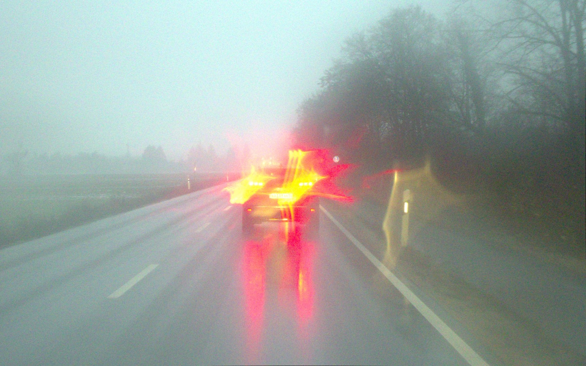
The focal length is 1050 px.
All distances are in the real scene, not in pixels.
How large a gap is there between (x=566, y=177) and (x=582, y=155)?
2.39 ft

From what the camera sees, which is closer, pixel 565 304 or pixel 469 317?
pixel 469 317

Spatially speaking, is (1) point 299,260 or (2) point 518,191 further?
(2) point 518,191

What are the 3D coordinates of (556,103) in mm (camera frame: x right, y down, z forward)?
(6545, -1864, 25825)

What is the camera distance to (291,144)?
22668 mm

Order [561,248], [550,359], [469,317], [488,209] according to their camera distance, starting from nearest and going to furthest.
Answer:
[550,359], [469,317], [561,248], [488,209]

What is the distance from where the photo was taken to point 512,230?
87.6ft

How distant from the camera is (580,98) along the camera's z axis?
24134 millimetres

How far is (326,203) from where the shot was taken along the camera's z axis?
2263 centimetres

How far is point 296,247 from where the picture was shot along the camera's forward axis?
74.2ft

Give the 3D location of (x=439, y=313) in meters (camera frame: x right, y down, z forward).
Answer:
(1.53, 1.38, 10.84)

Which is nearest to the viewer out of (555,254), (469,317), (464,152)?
(469,317)

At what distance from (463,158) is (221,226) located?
18619 millimetres

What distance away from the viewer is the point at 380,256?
58.2 ft

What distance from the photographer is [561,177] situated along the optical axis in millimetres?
23313

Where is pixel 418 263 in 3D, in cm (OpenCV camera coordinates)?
(213, 140, 1743)

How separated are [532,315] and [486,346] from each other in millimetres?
2207

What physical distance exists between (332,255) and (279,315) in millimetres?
1717

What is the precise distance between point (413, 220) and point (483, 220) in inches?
454

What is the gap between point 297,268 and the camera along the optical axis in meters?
22.6

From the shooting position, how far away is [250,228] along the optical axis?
22610mm

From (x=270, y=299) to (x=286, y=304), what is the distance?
0.36 metres
